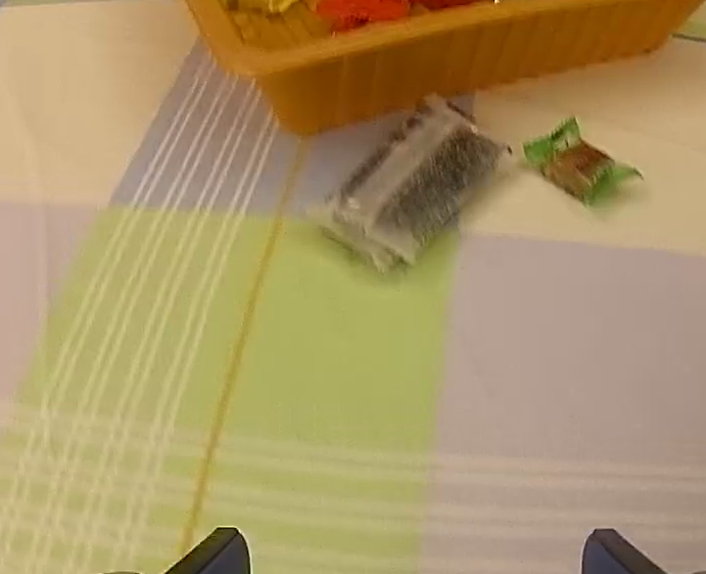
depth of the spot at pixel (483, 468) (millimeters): 238
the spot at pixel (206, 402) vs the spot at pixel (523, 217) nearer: spot at pixel (206, 402)
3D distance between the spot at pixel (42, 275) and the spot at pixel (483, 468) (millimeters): 189
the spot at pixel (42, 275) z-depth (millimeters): 293
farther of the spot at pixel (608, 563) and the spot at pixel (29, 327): spot at pixel (29, 327)
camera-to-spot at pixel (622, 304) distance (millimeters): 277
